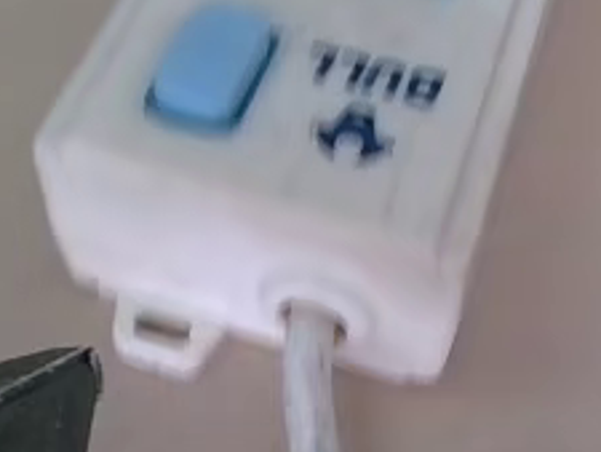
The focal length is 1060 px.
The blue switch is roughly 0.5 inches across.
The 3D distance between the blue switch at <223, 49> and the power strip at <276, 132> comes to 0.5 inches.
